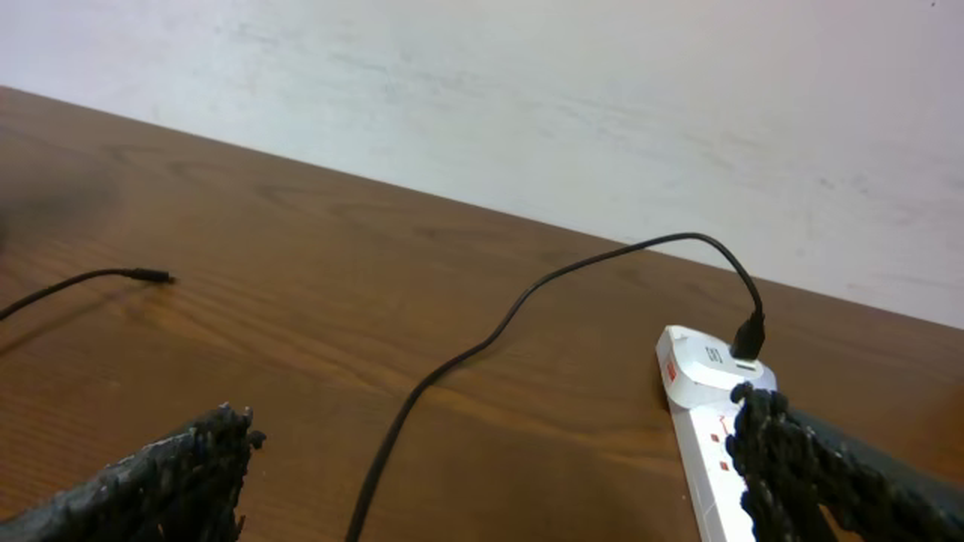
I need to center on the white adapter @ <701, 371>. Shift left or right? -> From what I can see, right.
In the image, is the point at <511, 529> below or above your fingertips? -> The point at <511, 529> appears below the fingertips in the image.
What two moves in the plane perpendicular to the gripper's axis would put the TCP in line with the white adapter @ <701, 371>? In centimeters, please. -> You'd move 14.9 centimeters right and 12.7 centimeters down.
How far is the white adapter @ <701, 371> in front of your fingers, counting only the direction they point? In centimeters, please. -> Around 19.8 centimeters forward.
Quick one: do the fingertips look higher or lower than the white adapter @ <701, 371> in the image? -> In the image, the fingertips appear lower than the white adapter @ <701, 371>.
